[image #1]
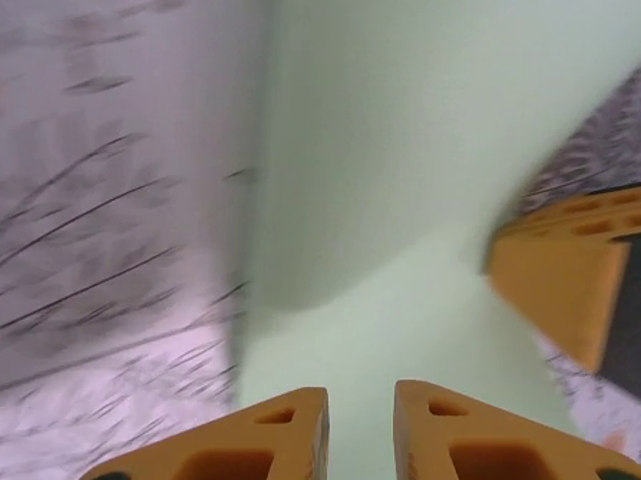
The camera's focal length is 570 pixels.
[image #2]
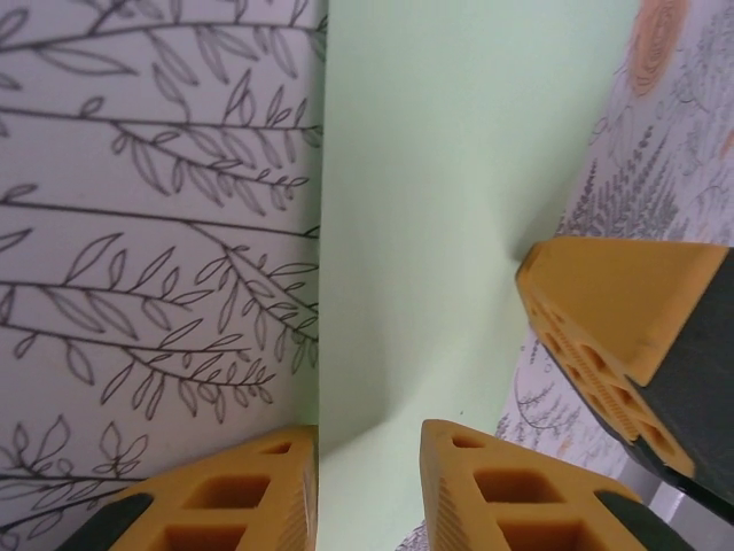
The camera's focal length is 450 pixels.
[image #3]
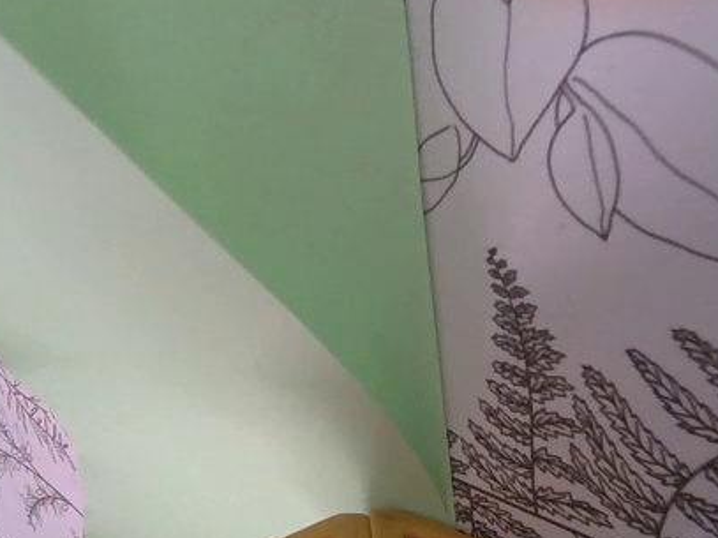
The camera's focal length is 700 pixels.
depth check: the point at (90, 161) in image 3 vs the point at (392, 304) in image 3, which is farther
point at (90, 161) in image 3
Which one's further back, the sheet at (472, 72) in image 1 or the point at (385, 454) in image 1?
point at (385, 454) in image 1
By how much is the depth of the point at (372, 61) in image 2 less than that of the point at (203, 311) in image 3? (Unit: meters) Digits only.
0.030
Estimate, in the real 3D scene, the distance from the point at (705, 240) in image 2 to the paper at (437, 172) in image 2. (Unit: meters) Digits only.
0.348
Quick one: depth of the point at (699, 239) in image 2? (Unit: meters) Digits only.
0.319
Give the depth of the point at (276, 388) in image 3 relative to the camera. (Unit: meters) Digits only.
0.096
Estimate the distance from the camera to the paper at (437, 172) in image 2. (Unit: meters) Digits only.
0.093
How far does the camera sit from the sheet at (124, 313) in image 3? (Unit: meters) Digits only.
0.118
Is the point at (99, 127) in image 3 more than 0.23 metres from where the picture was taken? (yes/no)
no
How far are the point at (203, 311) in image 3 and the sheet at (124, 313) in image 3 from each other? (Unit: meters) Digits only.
0.023
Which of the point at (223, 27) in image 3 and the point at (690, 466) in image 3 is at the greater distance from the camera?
point at (223, 27) in image 3
